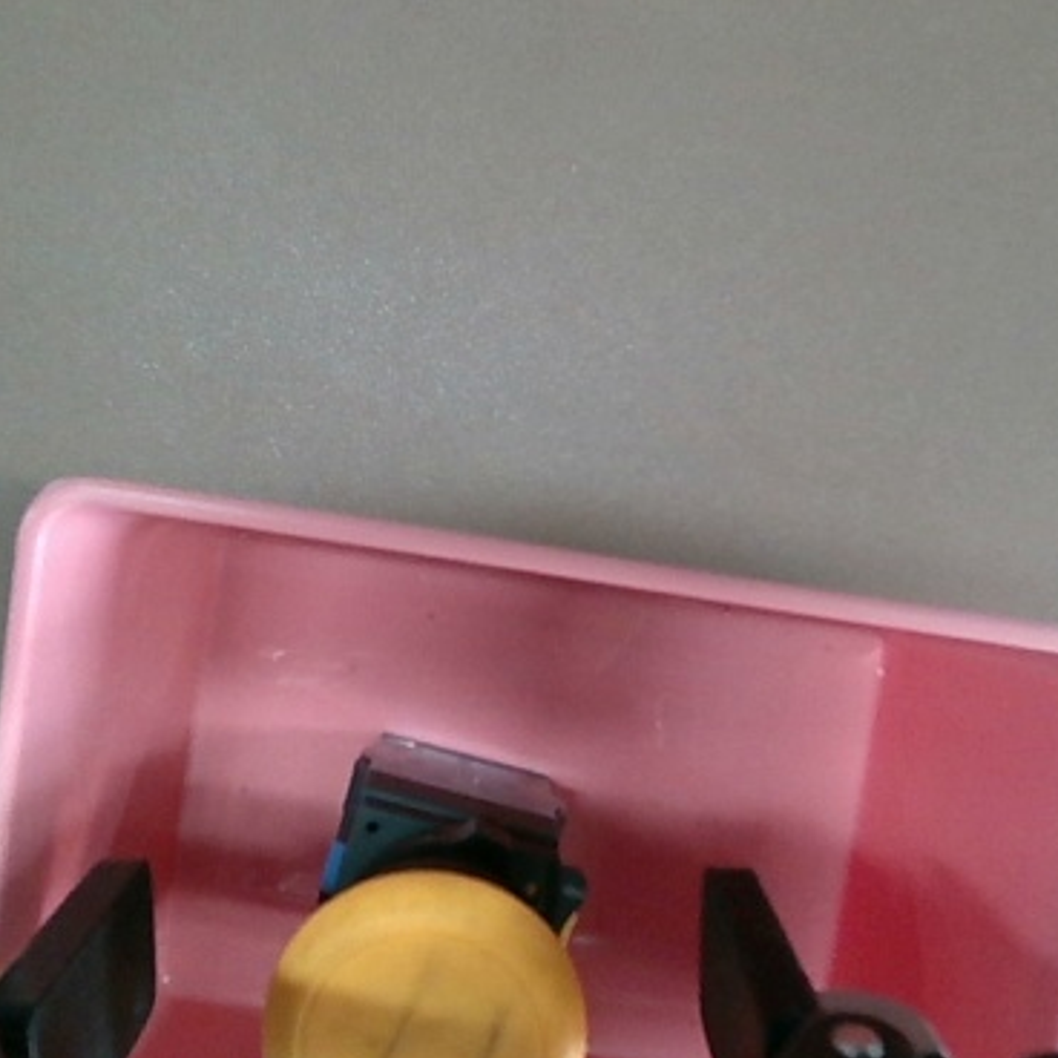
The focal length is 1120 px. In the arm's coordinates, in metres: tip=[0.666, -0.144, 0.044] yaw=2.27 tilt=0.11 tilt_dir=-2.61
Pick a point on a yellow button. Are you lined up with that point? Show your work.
Yellow button: at (426, 1016)
Going straight down, the gripper lands at: (437, 909)
Error right in the picture: about -0.001 m
Error up in the picture: about 0.001 m
Picture right, in the arm's axes = (cos(yaw), sin(yaw)) = (cos(2.27), sin(2.27)) = (-0.644, 0.765)
Picture up, in the arm's axes = (-sin(yaw), cos(yaw)) = (-0.765, -0.644)
Move = error right * picture right + error up * picture up = -0.001 * (-0.644, 0.765) + 0.001 * (-0.765, -0.644) = (0.000, -0.001) m
New position = tip + move = (0.666, -0.144) + (0.000, -0.001) = (0.666, -0.145) m
Length of the move = sqrt(0.000^2 + (-0.001)^2) = 0.001 m
Lined up (within 0.02 m)? 0.001 < 0.02, so yes
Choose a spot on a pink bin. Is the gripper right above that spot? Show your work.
Pink bin: at (562, 599)
Going straight down, the gripper lands at: (437, 909)
Error right in the picture: about 0.022 m
Error up in the picture: about 0.042 m
Picture right, in the arm's axes = (cos(yaw), sin(yaw)) = (cos(2.27), sin(2.27)) = (-0.644, 0.765)
Picture up, in the arm's axes = (-sin(yaw), cos(yaw)) = (-0.765, -0.644)
Move = error right * picture right + error up * picture up = 0.022 * (-0.644, 0.765) + 0.042 * (-0.765, -0.644) = (-0.046, -0.010) m
New position = tip + move = (0.666, -0.144) + (-0.046, -0.010) = (0.620, -0.154) m
Length of the move = sqrt((-0.046)^2 + (-0.010)^2) = 0.047 m
Lined up (within 0.02 m)? 0.047 >= 0.02, so no
